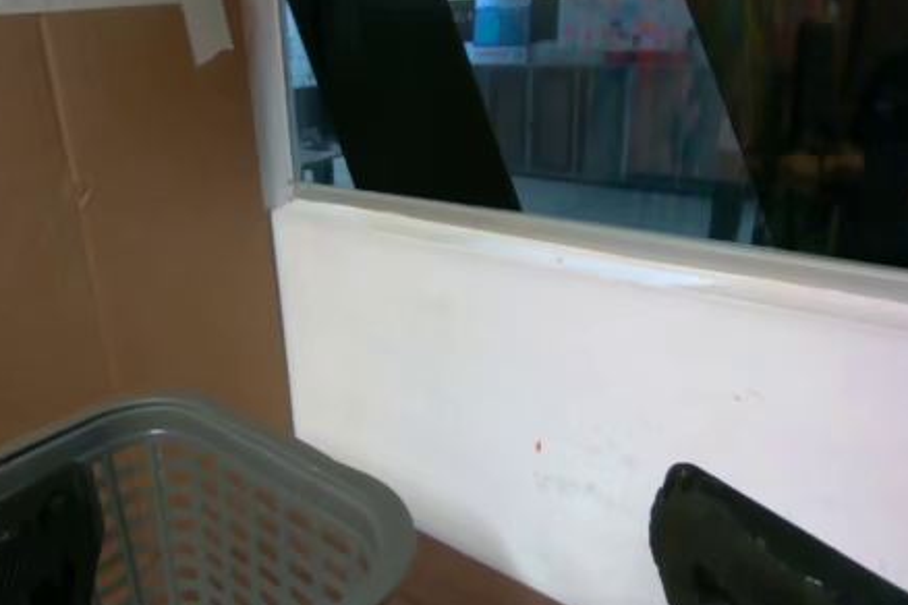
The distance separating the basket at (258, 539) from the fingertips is 43.9 cm.
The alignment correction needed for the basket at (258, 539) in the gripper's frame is 8.4 cm left and 32.6 cm down.
